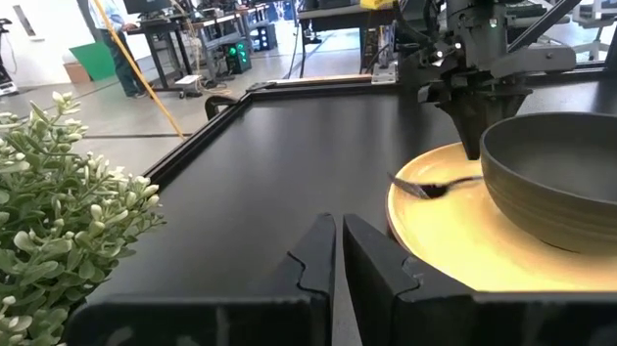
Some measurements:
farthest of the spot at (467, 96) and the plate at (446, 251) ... The spot at (467, 96)
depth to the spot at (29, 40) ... 200.3 inches
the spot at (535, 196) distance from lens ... 8.3 inches
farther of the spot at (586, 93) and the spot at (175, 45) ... The spot at (175, 45)
